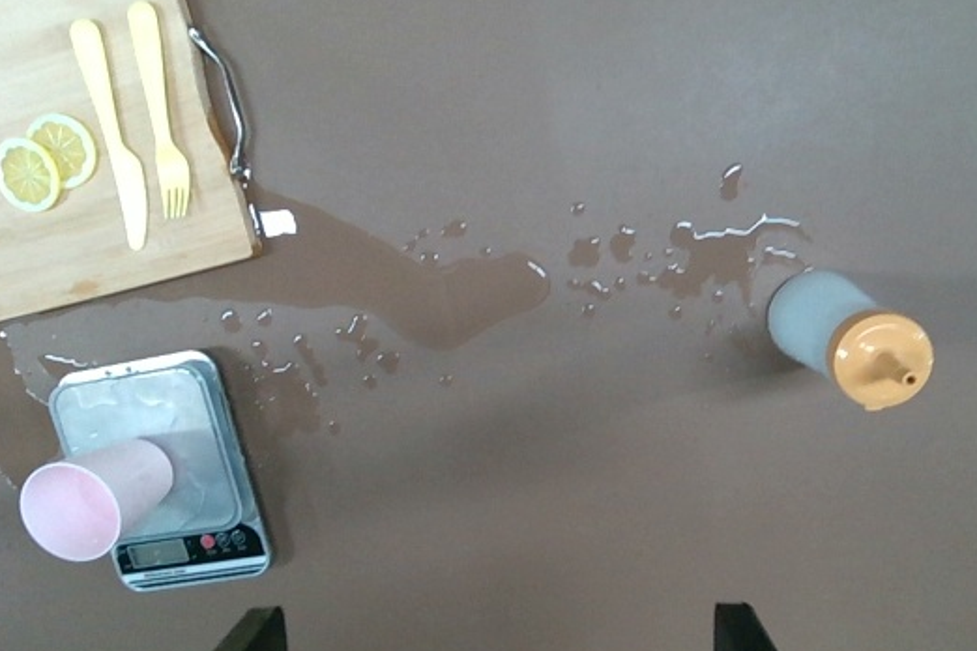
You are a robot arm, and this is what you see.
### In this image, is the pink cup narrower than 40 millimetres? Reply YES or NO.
NO

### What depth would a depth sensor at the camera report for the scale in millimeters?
Its depth is about 621 millimetres.

